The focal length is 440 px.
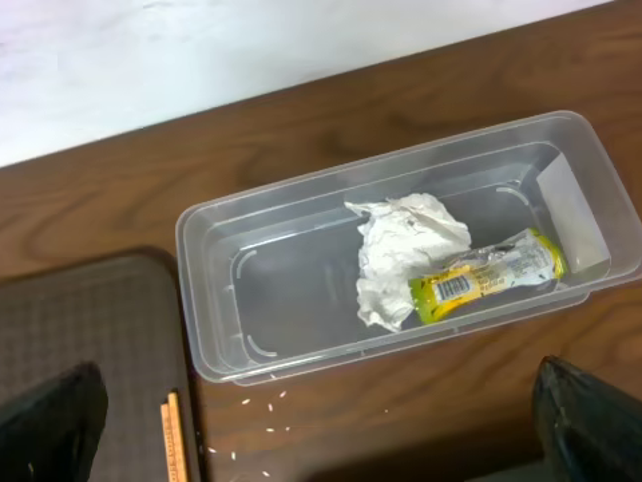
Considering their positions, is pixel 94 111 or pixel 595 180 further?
pixel 94 111

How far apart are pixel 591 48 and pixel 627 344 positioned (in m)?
0.304

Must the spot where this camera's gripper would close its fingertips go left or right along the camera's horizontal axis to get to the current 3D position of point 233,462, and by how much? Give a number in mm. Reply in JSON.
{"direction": "left", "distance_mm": 72}

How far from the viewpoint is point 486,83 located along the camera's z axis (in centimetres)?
45.6

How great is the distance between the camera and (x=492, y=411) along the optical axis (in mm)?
363

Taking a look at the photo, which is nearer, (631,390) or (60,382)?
(60,382)

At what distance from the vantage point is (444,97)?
0.456 metres

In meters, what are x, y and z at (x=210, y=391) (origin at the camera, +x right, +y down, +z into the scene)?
(-0.099, 0.135, 0.386)

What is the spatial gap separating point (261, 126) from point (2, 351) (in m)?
0.342

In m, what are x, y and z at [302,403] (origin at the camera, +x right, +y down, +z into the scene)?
(-0.016, 0.141, 0.377)

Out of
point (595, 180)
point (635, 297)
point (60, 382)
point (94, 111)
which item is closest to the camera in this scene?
point (60, 382)

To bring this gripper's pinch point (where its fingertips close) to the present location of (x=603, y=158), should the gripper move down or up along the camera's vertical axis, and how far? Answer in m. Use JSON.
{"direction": "up", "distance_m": 0.092}

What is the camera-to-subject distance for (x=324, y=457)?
0.364 meters

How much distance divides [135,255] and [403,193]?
268 millimetres

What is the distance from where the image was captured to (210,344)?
0.311m

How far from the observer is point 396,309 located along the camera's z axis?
37.7 cm

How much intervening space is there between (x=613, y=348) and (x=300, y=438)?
276mm

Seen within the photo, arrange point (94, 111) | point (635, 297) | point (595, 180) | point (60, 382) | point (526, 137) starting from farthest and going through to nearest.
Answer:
point (94, 111) > point (635, 297) > point (526, 137) > point (595, 180) > point (60, 382)

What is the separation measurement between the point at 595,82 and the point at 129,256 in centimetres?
50.6

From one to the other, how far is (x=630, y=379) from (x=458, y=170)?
0.224m

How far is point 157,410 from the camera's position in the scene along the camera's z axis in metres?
0.383

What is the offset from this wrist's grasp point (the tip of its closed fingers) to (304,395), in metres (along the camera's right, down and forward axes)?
(-0.012, 0.101, 0.284)

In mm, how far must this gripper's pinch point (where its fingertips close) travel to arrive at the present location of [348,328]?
298

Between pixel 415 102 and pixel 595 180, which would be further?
pixel 415 102

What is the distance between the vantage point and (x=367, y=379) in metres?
0.379

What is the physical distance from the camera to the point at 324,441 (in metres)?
0.367

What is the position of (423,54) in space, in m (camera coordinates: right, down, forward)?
(0.112, -0.204, 0.474)
